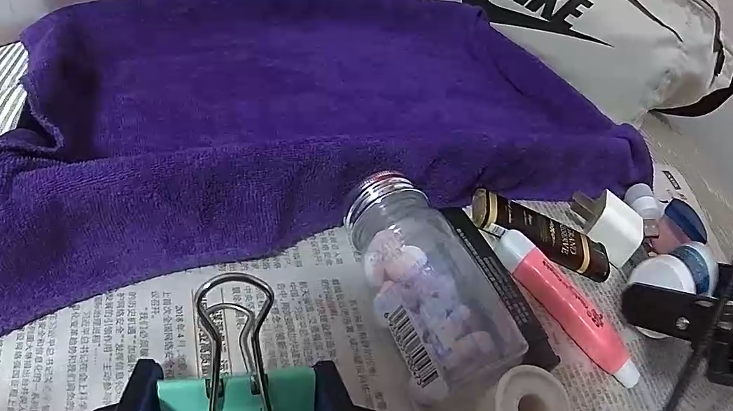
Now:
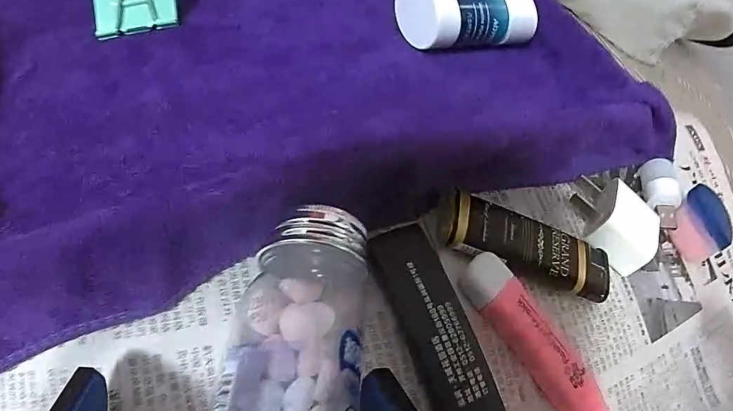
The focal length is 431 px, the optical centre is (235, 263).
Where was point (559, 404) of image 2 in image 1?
[587, 347]
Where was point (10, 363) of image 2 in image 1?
[110, 285]
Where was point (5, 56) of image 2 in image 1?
[104, 65]
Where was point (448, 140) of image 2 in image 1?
[483, 138]
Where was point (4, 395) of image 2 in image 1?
[99, 313]
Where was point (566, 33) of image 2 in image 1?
[562, 94]
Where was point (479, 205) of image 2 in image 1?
[504, 201]
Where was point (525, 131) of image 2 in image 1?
[535, 142]
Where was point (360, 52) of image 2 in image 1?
[405, 99]
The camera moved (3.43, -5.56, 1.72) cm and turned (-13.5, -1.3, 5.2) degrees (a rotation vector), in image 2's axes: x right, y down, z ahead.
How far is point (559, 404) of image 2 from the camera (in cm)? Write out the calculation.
In image 1: (587, 347)
Lens distortion: too large to triangulate
Estimated depth ~ 10.5 cm
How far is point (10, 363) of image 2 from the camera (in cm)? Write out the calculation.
In image 1: (110, 285)
Lens distortion: too large to triangulate
Estimated depth ~ 12.5 cm
